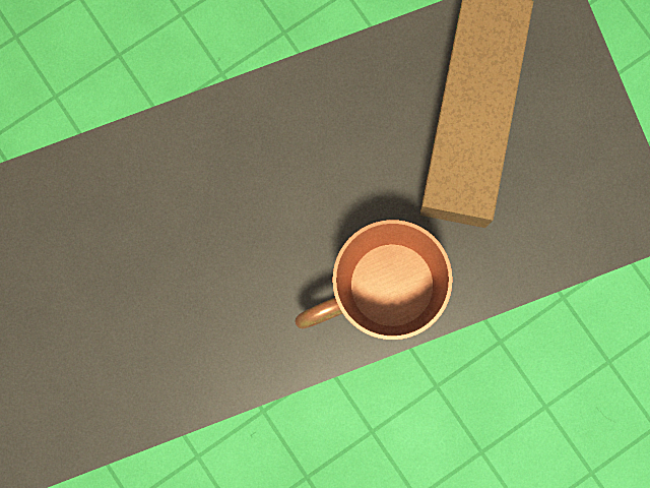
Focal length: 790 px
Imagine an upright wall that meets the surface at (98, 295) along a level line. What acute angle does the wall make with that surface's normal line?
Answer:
0 degrees.
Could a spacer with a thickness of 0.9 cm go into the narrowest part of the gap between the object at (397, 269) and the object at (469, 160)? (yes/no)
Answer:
Yes.
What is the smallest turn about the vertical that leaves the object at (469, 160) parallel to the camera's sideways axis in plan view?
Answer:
78 degrees.
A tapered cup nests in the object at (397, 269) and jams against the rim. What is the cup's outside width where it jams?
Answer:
7.1 cm.
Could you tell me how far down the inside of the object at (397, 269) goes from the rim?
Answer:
6.9 cm.
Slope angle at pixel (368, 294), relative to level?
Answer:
0 degrees.
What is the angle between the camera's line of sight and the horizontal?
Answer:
82 degrees.
